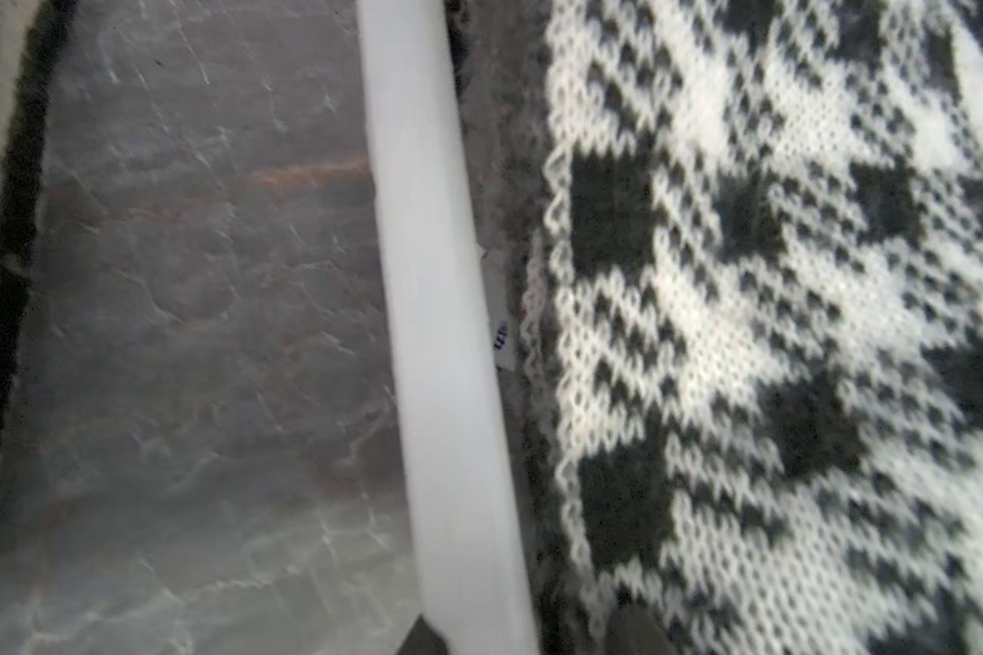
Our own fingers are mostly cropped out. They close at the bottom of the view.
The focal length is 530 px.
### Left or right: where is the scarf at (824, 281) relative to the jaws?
Right, judging by the image.

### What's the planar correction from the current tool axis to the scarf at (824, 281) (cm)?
It's 7.2 centimetres right and 4.2 centimetres up.

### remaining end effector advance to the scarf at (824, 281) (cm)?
About 5.5 centimetres along the axis.

